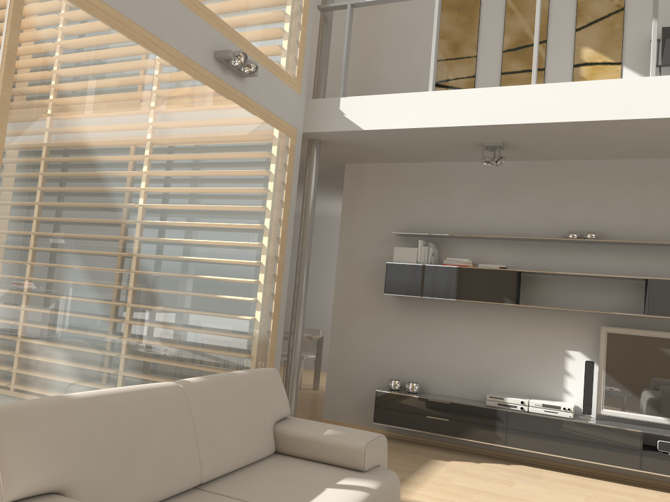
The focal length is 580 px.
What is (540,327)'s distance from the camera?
5.18m

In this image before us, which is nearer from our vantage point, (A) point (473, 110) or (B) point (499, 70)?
(A) point (473, 110)

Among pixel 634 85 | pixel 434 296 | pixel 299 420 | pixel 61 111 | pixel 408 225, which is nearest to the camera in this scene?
pixel 61 111

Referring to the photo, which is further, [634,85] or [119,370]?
[634,85]

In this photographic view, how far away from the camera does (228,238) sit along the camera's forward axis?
4.17 meters

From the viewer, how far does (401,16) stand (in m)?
6.07

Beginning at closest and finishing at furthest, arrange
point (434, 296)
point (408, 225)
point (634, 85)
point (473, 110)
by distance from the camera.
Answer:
point (634, 85) < point (473, 110) < point (434, 296) < point (408, 225)

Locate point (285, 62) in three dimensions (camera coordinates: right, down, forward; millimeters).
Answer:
(-408, -1560, 4795)

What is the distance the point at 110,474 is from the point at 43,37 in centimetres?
200

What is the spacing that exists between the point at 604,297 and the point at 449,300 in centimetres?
131

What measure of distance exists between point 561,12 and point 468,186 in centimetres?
182

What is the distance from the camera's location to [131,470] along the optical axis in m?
2.10

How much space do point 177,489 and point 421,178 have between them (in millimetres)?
4139

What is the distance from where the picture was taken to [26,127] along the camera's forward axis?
267 centimetres

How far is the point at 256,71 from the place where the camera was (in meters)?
4.17

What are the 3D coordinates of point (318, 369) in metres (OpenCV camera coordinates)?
(-0.22, 1.65, 8.06)

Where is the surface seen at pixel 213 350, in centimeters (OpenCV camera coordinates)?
(-85, 70, 407)

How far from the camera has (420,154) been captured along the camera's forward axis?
18.1 feet

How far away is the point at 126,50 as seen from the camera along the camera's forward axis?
3200mm

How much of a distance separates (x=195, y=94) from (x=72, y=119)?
3.32ft

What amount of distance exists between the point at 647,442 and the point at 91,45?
195 inches

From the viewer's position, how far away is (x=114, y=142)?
124 inches

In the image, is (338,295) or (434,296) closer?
(434,296)
